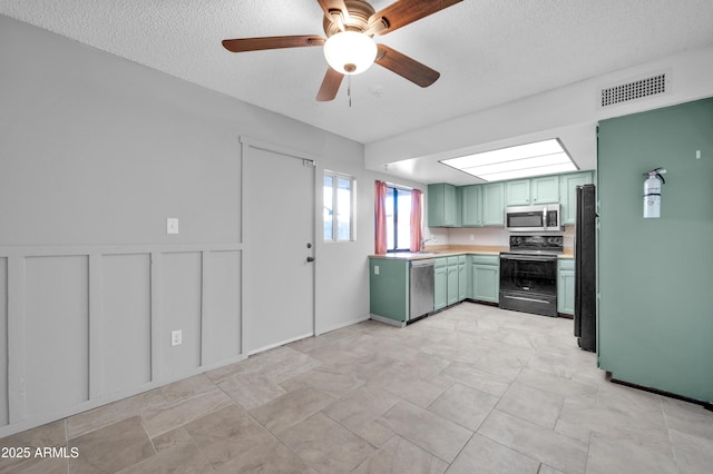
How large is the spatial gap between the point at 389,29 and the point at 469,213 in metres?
4.58

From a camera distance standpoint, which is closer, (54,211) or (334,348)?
(54,211)

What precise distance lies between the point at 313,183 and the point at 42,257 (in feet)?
7.79

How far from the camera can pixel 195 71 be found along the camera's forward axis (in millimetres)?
2424

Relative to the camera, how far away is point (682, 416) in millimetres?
2008

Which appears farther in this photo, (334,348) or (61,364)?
(334,348)

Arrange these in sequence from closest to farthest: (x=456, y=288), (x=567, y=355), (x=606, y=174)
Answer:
(x=606, y=174), (x=567, y=355), (x=456, y=288)

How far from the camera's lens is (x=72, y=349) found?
2053 millimetres

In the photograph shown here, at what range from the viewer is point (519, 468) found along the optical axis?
1549mm

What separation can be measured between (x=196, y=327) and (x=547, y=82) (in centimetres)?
373

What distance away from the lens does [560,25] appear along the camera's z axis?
1883 millimetres

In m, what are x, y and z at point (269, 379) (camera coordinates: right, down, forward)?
(-0.74, 1.21, 2.54)

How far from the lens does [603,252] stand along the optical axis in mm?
2547

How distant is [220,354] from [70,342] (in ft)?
3.54

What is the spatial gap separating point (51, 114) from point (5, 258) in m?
0.97

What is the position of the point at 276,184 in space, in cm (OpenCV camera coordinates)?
(-86, -57, 324)

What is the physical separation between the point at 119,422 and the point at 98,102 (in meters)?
2.22

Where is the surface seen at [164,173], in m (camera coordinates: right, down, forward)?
(-1.58, -0.53, 2.46)

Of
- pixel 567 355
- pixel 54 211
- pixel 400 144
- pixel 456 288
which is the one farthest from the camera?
pixel 456 288

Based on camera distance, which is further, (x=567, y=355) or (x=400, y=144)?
(x=400, y=144)

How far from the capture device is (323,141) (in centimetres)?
370

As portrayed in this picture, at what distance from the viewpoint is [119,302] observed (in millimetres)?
2236

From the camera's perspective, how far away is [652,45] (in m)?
2.09
